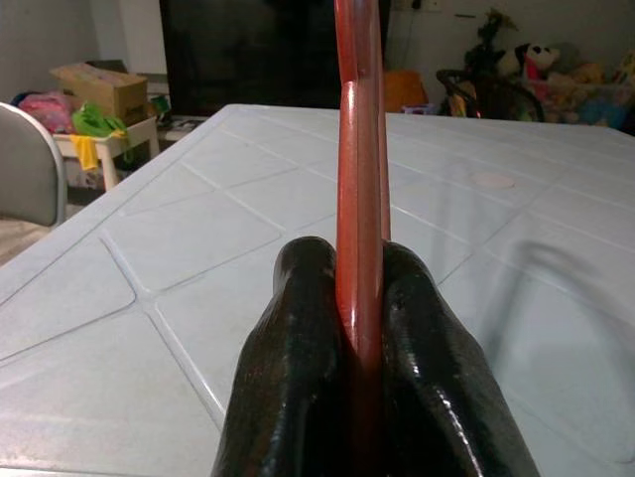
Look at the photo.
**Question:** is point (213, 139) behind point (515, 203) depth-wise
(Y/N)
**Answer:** Y.

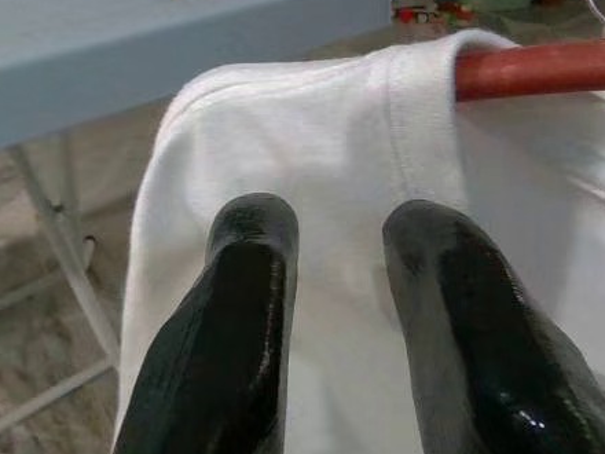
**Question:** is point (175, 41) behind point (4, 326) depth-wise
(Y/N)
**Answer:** N.

